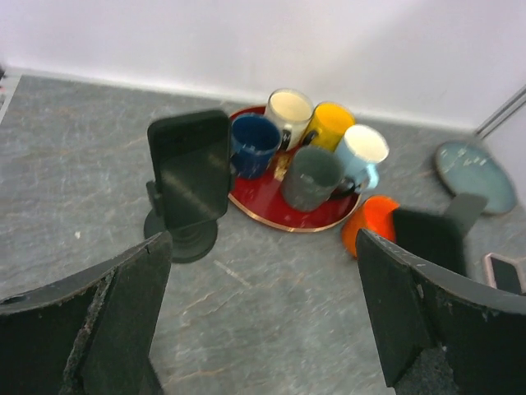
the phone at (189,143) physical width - 7.5 centimeters
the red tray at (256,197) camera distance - 57.5 centimeters
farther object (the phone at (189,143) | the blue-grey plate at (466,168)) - the blue-grey plate
